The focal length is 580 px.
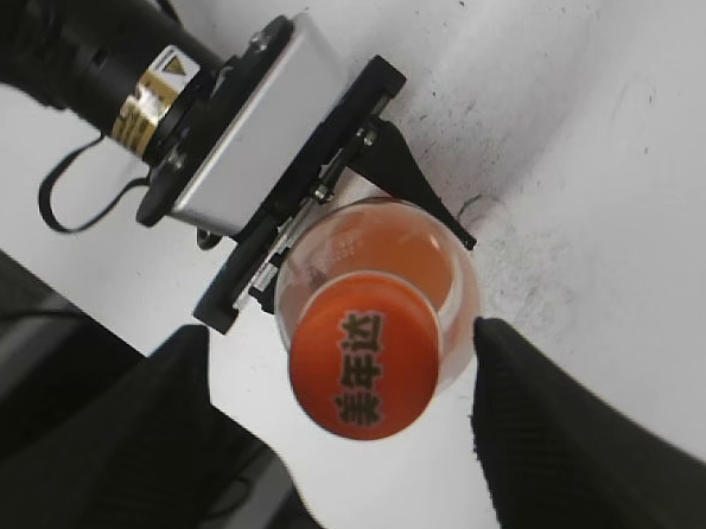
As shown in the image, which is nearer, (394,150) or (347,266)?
(347,266)

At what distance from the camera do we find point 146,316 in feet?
1.192

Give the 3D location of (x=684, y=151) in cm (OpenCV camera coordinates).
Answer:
(17.7, -6.1, 31.4)

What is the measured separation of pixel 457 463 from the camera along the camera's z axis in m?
0.355

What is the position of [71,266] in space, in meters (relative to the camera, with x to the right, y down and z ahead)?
(-0.175, 0.001, 0.364)

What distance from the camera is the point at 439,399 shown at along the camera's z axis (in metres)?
0.350

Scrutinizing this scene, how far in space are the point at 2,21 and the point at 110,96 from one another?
4.3 centimetres

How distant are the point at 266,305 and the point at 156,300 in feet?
0.421

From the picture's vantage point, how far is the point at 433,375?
0.352 feet

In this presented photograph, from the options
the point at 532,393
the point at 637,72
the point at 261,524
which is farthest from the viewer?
the point at 261,524

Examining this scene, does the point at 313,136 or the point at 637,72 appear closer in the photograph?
the point at 313,136

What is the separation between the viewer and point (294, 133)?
17.8 centimetres

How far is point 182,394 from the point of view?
0.332 ft

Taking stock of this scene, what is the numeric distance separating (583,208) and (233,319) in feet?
0.655

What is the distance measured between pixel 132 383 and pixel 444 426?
285mm

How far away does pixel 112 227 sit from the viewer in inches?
14.04

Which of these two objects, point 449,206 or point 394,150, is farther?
point 449,206

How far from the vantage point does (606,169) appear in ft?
1.049

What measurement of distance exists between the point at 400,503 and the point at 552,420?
1.010 ft

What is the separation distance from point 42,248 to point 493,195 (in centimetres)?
27.7

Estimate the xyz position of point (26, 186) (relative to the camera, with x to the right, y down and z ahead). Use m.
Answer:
(-0.201, -0.048, 0.359)

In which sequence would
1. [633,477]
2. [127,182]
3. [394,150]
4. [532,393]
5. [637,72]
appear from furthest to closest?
1. [127,182]
2. [637,72]
3. [394,150]
4. [532,393]
5. [633,477]

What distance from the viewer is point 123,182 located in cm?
35.1
